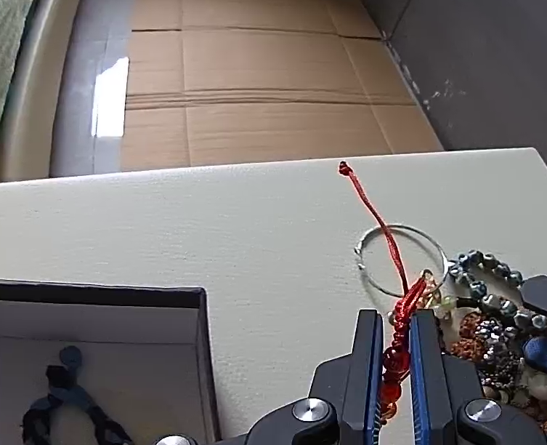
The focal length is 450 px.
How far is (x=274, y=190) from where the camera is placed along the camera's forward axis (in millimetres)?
248

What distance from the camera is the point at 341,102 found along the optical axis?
0.963 metres

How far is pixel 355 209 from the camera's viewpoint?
0.251m

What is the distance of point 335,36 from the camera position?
3.615 feet

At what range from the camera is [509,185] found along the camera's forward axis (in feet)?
0.930

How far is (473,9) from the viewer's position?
2.583 ft

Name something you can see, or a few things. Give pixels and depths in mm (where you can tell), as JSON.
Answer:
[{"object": "thin silver hoop", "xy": [389, 257]}, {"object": "white table", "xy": [133, 231], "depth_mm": 219}, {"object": "blue braided bracelet", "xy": [61, 428]}, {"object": "red cord bracelet", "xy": [395, 342]}]

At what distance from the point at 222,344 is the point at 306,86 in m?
0.856

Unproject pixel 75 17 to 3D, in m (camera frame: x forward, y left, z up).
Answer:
(0.965, 0.530, 0.490)

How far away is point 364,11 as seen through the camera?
1.213 metres

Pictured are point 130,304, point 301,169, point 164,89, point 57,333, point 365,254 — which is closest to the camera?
point 130,304

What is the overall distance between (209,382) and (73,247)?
11.2 cm

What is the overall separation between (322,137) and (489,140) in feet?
1.115

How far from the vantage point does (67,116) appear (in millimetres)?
802

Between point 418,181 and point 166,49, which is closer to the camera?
point 418,181

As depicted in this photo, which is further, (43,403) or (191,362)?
(191,362)

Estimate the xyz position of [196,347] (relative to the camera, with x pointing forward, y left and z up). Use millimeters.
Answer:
(174, 33, -49)

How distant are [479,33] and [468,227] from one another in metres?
0.716
